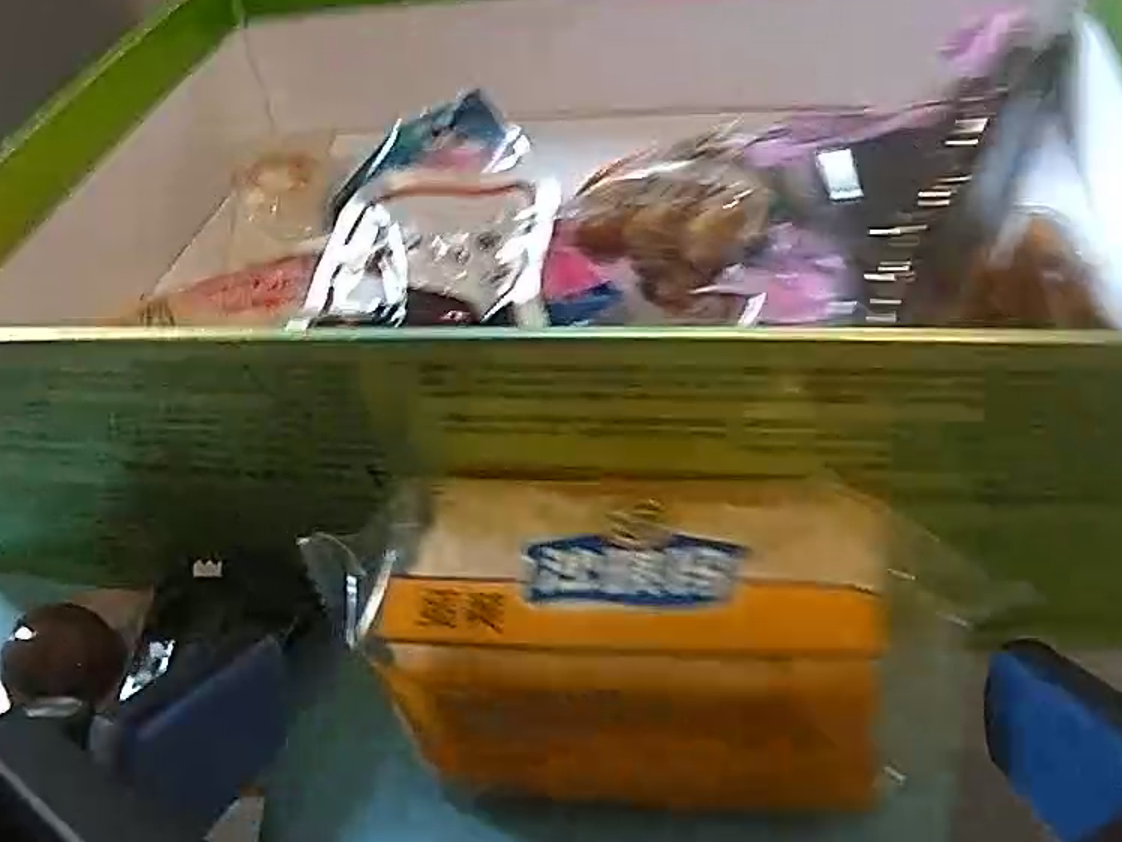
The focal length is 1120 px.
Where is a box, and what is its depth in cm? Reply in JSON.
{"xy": [1112, 473], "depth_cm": 15.3}
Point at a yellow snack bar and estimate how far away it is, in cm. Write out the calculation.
Location: (578, 643)
Edges: (369, 642), (884, 647)
Size in the image = √((884 - 369)² + (647 - 642)²) = 515 px
Physical size ≈ 7.0 cm
Distance from the camera = focal length × physical size / size in the image = 1120 × 7.0 / 515 = 15.2 cm
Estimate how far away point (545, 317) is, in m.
0.24
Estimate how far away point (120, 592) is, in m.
0.22
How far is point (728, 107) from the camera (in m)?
0.35
